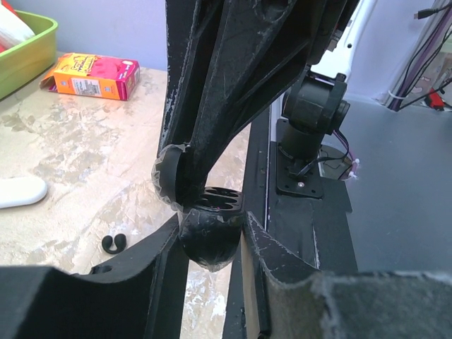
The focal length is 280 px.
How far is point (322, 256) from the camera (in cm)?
33.6
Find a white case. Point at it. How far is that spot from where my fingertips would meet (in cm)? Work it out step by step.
Where the fingertips would meet: at (215, 217), depth ≈ 14.8 cm
White case: at (20, 191), depth ≈ 32.8 cm
Forward = object depth - fingertip depth = 32.8 - 14.8 = 18.0 cm
Right of the fingertips ≈ -24.6 cm
Down from the fingertips ≈ -0.1 cm
Total distance = sqrt(forward^2 + right^2 + down^2) = sqrt(18.0^2 + (-24.6)^2 + (-0.1)^2) = 30.5 cm
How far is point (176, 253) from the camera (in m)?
0.095
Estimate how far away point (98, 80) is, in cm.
51.1
